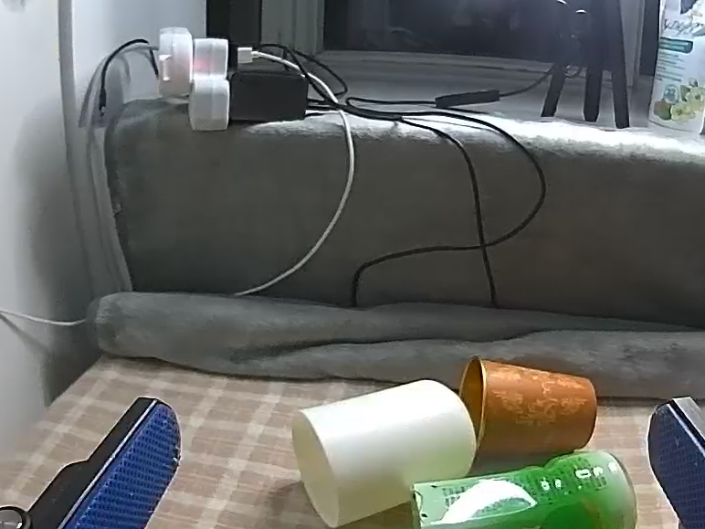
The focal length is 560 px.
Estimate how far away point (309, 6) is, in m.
1.064
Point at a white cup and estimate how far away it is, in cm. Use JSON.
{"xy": [362, 450], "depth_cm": 27.9}
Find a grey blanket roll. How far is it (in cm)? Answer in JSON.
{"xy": [220, 334], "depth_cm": 42.0}
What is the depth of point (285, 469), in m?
0.336
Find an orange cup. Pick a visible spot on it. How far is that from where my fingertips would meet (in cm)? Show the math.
Where the fingertips would meet: pixel (414, 386), depth ≈ 13.1 cm
Orange cup: pixel (524, 413), depth ≈ 33.1 cm
Forward = object depth − fingertip depth = 33.1 − 13.1 = 20.0 cm
Right of the fingertips ≈ 6.7 cm
Down from the fingertips ≈ 7.2 cm
Straight-line distance = √(forward² + right² + down²) = √(20.0² + 6.7² + 7.2²) = 22.3 cm
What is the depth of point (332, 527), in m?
0.284
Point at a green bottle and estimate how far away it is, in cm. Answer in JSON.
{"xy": [564, 512], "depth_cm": 24.8}
